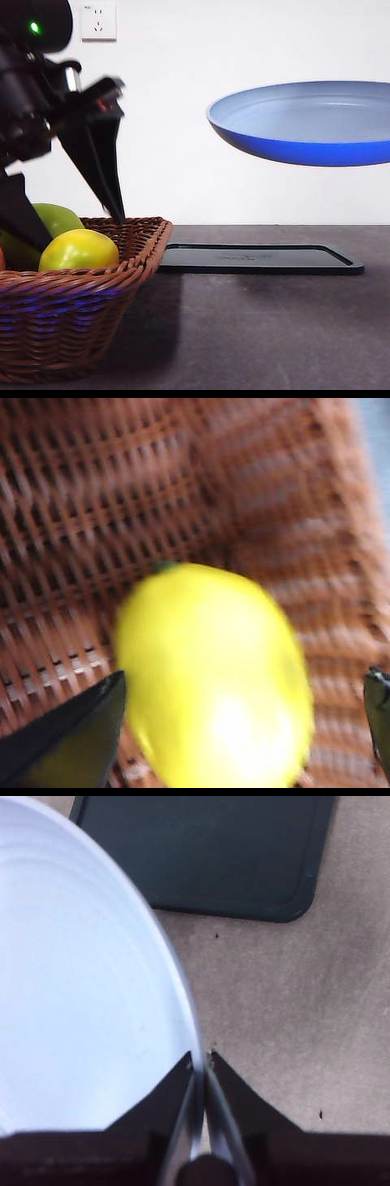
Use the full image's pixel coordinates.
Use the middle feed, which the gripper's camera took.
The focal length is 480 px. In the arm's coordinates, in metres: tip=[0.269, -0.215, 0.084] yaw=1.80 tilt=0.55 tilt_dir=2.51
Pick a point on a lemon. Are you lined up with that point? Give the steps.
Lemon: pixel (216, 689)
Going straight down, the gripper lands at: (239, 697)
Gap right in the picture ≈ -0.007 m
Gap up in the picture ≈ 0.003 m
Picture right, in the arm's axes = (cos(yaw), sin(yaw)) = (cos(1.80), sin(1.80)) = (-0.227, 0.974)
Picture up, in the arm's axes = (-sin(yaw), cos(yaw)) = (-0.974, -0.227)
Move = gap right × picture right + gap up × picture up = -0.007 × (-0.227, 0.974) + 0.003 × (-0.974, -0.227) = (-0.001, -0.007) m
New position = tip + move = (0.269, -0.215) + (-0.001, -0.007) = (0.268, -0.222) m
Length of the move = √((-0.001)² + (-0.007)²) = 0.007 m
Lined up (within 0.02 m)? 0.007 < 0.02, so yes
